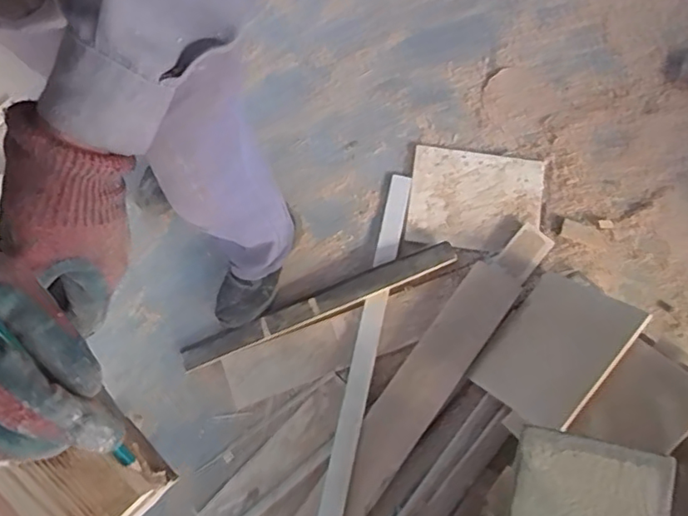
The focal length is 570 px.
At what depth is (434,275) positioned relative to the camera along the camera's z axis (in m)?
1.255

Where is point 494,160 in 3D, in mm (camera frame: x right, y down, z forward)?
(343, -223, 1306)

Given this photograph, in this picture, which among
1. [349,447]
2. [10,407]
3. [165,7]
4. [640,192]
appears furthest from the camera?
[640,192]

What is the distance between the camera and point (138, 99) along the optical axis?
0.332 metres

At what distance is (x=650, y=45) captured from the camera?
1374mm

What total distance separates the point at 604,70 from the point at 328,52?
2.156 ft

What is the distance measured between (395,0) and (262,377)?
3.156 ft

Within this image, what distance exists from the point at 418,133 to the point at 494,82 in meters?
0.225

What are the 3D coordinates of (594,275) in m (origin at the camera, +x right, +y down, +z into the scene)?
(0.551, 0.038, 1.260)

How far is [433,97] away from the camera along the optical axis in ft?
4.464

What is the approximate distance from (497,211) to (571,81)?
1.244 feet

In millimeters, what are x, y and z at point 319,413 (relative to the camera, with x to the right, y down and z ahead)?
(-50, 322, 1187)

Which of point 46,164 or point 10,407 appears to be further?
point 46,164

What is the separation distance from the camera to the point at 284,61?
1356mm

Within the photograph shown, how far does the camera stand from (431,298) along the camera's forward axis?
4.067 feet

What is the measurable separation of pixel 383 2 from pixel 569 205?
66.9 centimetres

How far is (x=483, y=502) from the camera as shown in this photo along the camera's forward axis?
3.519 ft

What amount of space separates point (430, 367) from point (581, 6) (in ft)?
3.059

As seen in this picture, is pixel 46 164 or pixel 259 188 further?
pixel 259 188

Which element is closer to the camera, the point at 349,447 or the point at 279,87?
the point at 349,447

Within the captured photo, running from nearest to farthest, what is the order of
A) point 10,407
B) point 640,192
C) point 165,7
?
point 10,407 < point 165,7 < point 640,192

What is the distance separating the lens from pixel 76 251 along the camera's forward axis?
344 millimetres

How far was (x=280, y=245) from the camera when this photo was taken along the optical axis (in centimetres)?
104.9
